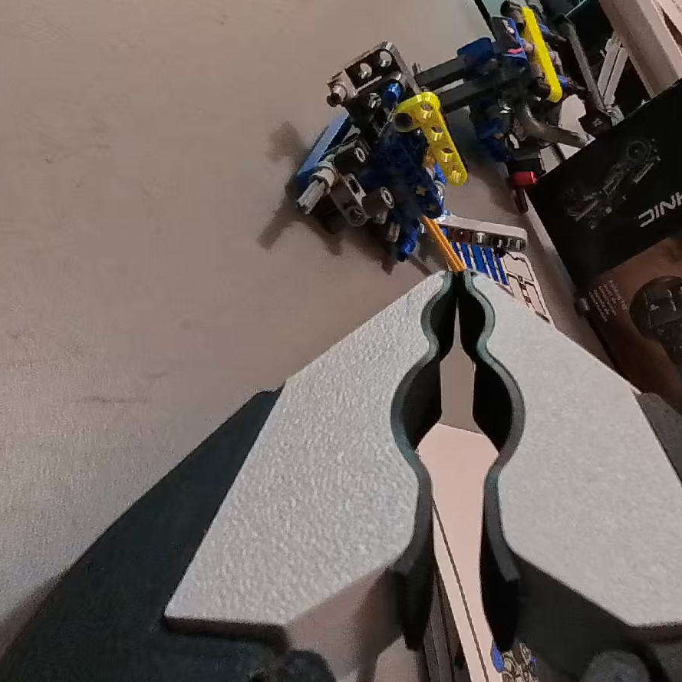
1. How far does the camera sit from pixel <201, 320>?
164 mm
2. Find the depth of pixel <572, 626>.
64 mm
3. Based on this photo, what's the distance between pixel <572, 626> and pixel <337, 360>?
55 mm
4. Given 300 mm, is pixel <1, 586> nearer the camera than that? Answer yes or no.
yes
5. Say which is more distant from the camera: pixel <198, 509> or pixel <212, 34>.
pixel <212, 34>
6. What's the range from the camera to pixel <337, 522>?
76 mm
